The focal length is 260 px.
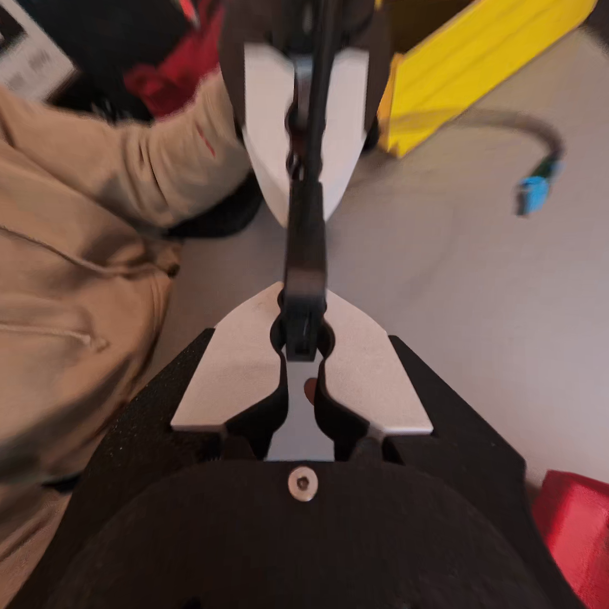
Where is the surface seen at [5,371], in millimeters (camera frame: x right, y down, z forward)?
(-276, 62, 236)

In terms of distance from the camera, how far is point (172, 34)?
0.89 m

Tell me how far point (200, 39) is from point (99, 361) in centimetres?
119.9

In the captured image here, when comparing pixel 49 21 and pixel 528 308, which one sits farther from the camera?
pixel 49 21

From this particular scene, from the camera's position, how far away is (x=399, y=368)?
80 millimetres

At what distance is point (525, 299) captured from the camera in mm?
205

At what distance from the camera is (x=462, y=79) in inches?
10.88

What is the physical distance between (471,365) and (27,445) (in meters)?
0.44

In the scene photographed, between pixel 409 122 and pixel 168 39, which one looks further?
pixel 168 39

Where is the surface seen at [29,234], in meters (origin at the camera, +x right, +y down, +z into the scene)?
(-0.308, -0.078, 0.286)

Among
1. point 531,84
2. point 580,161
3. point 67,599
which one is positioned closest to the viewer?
point 67,599

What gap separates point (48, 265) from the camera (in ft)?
0.96

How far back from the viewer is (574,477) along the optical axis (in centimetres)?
12.0

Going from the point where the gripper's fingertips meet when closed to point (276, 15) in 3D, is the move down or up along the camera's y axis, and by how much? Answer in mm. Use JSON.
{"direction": "up", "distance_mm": 140}

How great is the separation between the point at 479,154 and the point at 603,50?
0.17 meters

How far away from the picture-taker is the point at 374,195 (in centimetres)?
31.0

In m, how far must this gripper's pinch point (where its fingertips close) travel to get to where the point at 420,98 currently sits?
0.27

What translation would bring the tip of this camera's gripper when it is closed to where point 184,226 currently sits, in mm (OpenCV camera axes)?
(-190, -115, 261)

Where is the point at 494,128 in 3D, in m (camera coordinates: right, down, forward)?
(0.212, -0.196, 0.285)

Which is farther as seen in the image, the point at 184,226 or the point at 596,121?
the point at 184,226

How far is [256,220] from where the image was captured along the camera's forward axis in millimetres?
371

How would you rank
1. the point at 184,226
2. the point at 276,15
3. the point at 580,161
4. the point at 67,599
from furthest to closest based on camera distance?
the point at 184,226 > the point at 580,161 > the point at 276,15 > the point at 67,599

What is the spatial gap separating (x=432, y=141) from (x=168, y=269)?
0.40 m

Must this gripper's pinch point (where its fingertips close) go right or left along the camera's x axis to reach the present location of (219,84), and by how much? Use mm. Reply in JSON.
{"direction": "left", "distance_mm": 80}

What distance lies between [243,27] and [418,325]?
0.23m

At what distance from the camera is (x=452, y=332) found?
214mm

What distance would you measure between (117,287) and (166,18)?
111.9 centimetres
